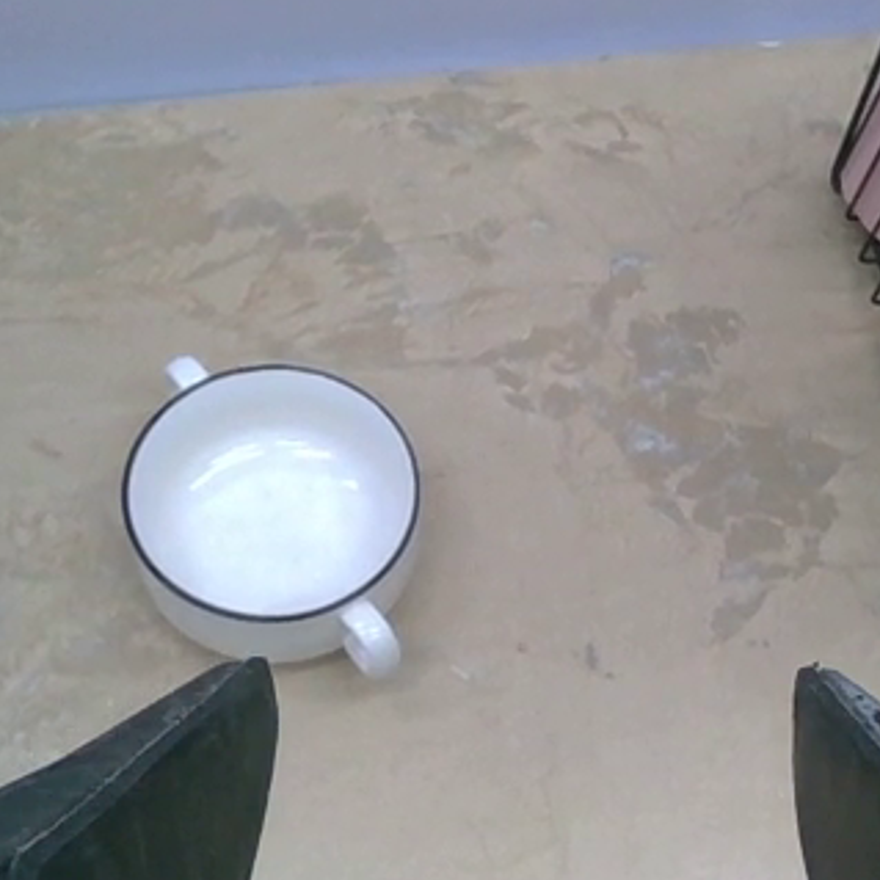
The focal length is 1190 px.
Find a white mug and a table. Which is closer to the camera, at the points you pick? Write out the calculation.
White mug: pixel (271, 503), depth: about 47.2 cm
Table: pixel (649, 376), depth: about 55.7 cm
Depths: 47.2 < 55.7
Closer to the camera: white mug
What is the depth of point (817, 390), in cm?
56.9
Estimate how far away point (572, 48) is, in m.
0.653
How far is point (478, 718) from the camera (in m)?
0.464
